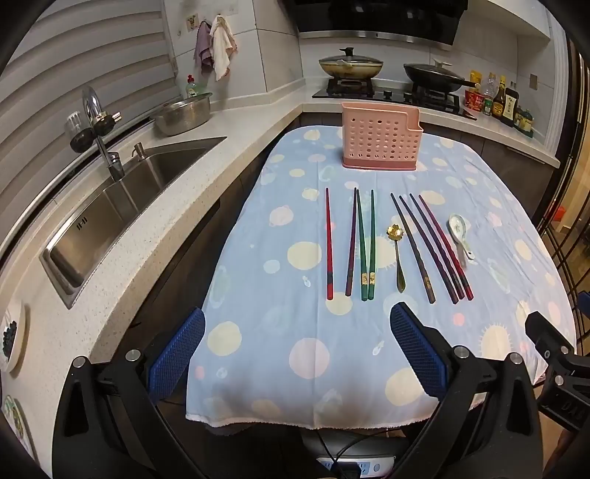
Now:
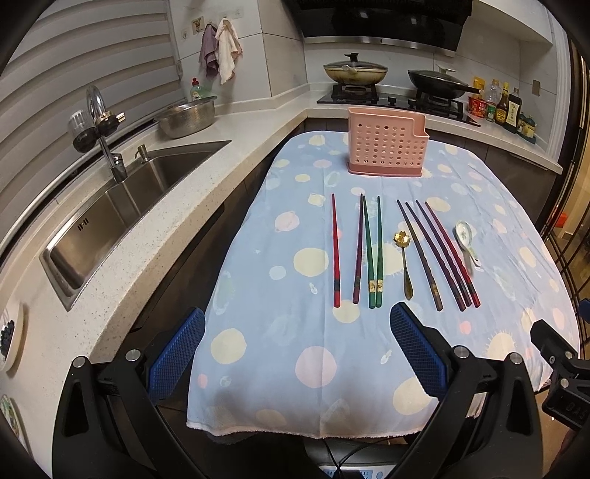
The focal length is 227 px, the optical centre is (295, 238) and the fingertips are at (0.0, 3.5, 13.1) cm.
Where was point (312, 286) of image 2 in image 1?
[305, 279]
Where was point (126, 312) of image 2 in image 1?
[125, 307]
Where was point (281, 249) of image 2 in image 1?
[276, 243]
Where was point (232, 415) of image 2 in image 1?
[229, 406]
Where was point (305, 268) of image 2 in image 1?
[299, 262]
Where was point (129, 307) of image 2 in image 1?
[129, 303]
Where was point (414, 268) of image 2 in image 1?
[407, 261]
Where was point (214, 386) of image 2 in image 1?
[211, 378]
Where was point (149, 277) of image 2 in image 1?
[147, 273]
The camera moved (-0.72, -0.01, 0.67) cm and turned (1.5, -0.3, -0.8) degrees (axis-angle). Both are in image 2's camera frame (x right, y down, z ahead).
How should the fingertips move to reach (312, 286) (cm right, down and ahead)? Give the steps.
Same point in image 1: (305, 279)
Lens distortion: small
Without the rotation = (305, 279) rotated by (-1.5, 0.3, 0.8) degrees = (306, 285)
Disparity in x = 306 - 312 = -6 px, too small to triangulate
Depth ≈ 29.4 cm
Right of the camera = (x - centre x) · depth / focal length = (312 - 295) · 29.4 / 227 = 2.2 cm
Down from the camera = (y - centre y) · depth / focal length = (286 - 238) · 29.4 / 227 = 6.2 cm
Offset = (right, down, depth) - fingertips = (2.2, 6.2, 29.4) - (0.0, 3.5, 13.1) = (2.2, 2.7, 16.3) cm
Between the fingers? no
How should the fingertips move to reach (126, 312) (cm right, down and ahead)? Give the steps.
Same point in image 1: (125, 307)
Lens distortion: too large to triangulate
Depth ≈ 22.7 cm
Right of the camera ≈ -22.4 cm
Down from the camera ≈ 9.7 cm
Offset = (right, down, depth) - fingertips = (-22.4, 9.7, 22.7) - (0.0, 3.5, 13.1) = (-22.4, 6.2, 9.6) cm
Between the fingers? no
